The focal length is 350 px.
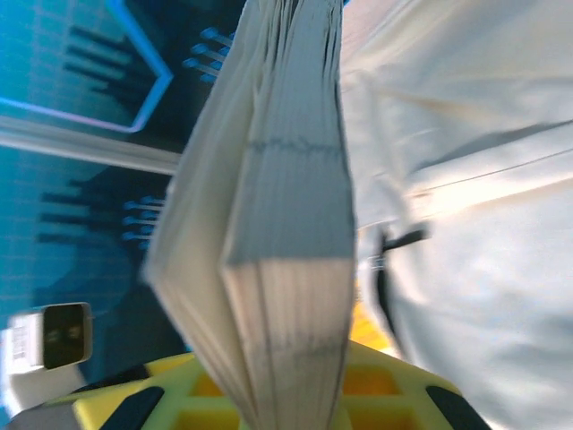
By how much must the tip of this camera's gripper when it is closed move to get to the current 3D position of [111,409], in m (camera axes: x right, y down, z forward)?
(-0.088, 0.060, 0.078)

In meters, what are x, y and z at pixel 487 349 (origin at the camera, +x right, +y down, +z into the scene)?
(0.145, 0.095, 0.252)

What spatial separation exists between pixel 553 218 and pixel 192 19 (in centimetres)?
50.6

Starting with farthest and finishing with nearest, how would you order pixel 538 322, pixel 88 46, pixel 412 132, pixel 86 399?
pixel 88 46, pixel 412 132, pixel 538 322, pixel 86 399

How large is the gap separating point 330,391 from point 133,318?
2.624ft

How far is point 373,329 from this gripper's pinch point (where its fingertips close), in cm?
28.7

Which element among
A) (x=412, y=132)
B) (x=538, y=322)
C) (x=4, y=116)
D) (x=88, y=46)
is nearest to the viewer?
(x=538, y=322)

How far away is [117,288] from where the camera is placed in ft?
2.47

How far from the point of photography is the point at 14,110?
0.67m

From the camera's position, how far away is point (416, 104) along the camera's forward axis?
1.085ft

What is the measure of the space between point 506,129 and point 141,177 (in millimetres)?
785

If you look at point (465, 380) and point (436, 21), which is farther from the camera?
point (436, 21)

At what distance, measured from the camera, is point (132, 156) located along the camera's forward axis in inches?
32.64

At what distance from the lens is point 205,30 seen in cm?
52.4

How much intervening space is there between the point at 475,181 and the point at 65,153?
2.620ft

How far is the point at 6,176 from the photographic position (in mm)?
687

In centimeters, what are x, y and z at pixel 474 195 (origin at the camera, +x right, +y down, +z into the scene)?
(14.8, -1.8, 27.5)

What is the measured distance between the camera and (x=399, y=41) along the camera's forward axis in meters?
0.35

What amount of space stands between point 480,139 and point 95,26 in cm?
53.3

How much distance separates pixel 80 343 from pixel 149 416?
238 mm

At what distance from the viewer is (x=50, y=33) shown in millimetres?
509

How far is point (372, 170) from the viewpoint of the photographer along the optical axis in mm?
377

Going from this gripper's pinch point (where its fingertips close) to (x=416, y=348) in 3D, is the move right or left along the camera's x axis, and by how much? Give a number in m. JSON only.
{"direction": "right", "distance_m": 0.102}

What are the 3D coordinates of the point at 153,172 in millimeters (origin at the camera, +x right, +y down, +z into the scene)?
(-335, -115, 871)

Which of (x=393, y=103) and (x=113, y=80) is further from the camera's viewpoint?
(x=113, y=80)

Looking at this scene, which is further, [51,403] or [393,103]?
[393,103]

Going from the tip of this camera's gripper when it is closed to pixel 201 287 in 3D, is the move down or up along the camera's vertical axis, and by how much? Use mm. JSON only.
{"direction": "up", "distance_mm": 24}
